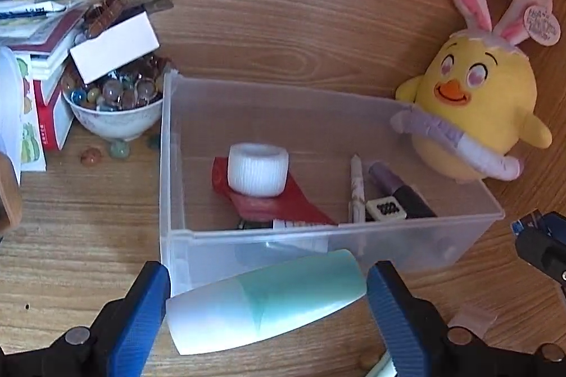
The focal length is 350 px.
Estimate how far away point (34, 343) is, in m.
0.158
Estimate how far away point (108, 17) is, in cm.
23.1
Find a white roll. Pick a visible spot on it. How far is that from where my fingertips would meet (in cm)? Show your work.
Where the fingertips would meet: at (268, 268), depth ~ 13.1 cm
White roll: at (258, 168), depth ~ 20.6 cm
Forward = object depth - fingertip depth = 20.6 - 13.1 = 7.5 cm
Right of the fingertips ~ -0.6 cm
Down from the fingertips ~ -4.1 cm
Distance = sqrt(forward**2 + right**2 + down**2) = sqrt(7.5**2 + (-0.6)**2 + (-4.1)**2) = 8.6 cm
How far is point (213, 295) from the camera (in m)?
0.107
